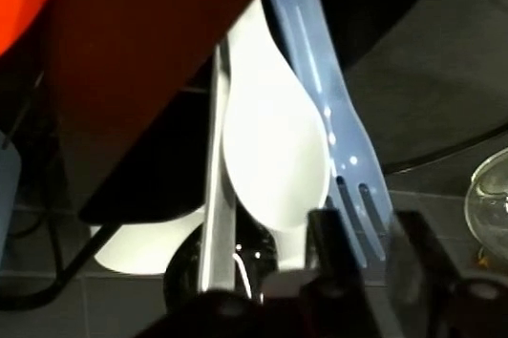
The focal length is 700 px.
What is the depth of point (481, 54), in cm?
48.8
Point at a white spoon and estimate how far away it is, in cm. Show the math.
Location: (278, 163)
Edges: (223, 140), (322, 126)
Size in the image = √((322 − 223)² + (140 − 126)²) = 100 px
Physical size ≈ 2.8 cm
Distance from the camera = focal length × physical size ÷ size in the image = 700 × 2.8 ÷ 100 = 19.6 cm
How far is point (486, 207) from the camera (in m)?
0.662
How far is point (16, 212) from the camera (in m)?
0.420
